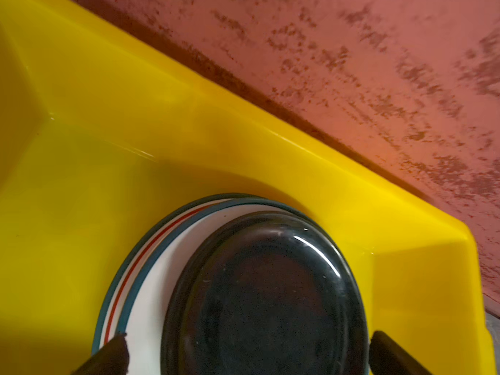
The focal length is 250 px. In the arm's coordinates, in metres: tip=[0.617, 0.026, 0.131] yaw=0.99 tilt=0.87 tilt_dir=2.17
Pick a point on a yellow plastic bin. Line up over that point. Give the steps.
Yellow plastic bin: at (66, 134)
Where the gripper would land: (205, 330)
Error right in the picture ≈ -0.101 m
Error up in the picture ≈ 0.124 m
Picture right, in the arm's axes = (cos(yaw), sin(yaw)) = (cos(0.99), sin(0.99)) = (0.549, 0.836)
Picture up, in the arm's axes = (-sin(yaw), cos(yaw)) = (-0.836, 0.549)
Move = error right × picture right + error up × picture up = -0.101 × (0.549, 0.836) + 0.124 × (-0.836, 0.549) = (-0.159, -0.016) m
Target = tip + move = (0.617, 0.026) + (-0.159, -0.016) = (0.458, 0.010) m
Distance to move = √((-0.159)² + (-0.016)²) = 0.160 m
Lined up before the move (within 0.02 m)? 0.160 ≥ 0.02, so no
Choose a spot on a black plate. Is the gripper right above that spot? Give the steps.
Black plate: at (264, 336)
Where the gripper would land: (205, 330)
Error right in the picture ≈ 0.043 m
Error up in the picture ≈ -0.007 m
Picture right, in the arm's axes = (cos(yaw), sin(yaw)) = (cos(0.99), sin(0.99)) = (0.549, 0.836)
Picture up, in the arm's axes = (-sin(yaw), cos(yaw)) = (-0.836, 0.549)
Move = error right × picture right + error up × picture up = 0.043 × (0.549, 0.836) + (-0.007) × (-0.836, 0.549) = (0.029, 0.032) m
Target = tip + move = (0.617, 0.026) + (0.029, 0.032) = (0.646, 0.058) m
Distance to move = √(0.029² + 0.032²) = 0.043 m
Lined up (within 0.02 m)? 0.043 ≥ 0.02, so no
